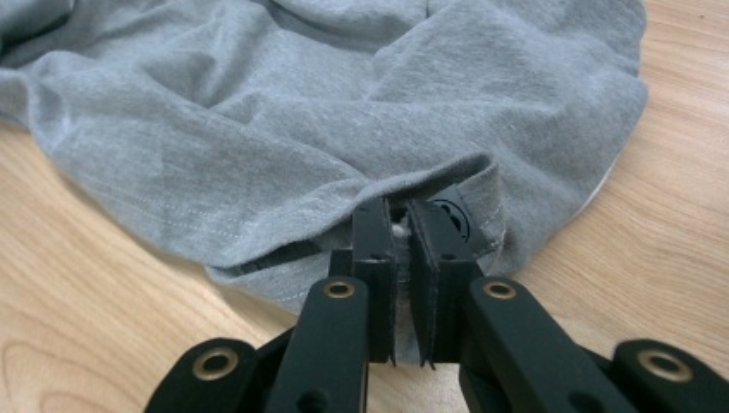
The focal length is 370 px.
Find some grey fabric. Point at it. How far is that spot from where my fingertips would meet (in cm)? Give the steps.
Where the fingertips would meet: pixel (393, 228), depth ≈ 11.2 cm
Grey fabric: pixel (177, 107), depth ≈ 16.8 cm
Ahead = object depth - fingertip depth = 16.8 - 11.2 = 5.6 cm
Right of the fingertips ≈ -9.3 cm
Down from the fingertips ≈ -5.1 cm
Distance = √(ahead² + right² + down²) = √(5.6² + (-9.3)² + (-5.1)²) = 12.0 cm
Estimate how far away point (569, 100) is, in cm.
15.3
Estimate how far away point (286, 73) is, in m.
0.21
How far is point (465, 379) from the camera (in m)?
0.07
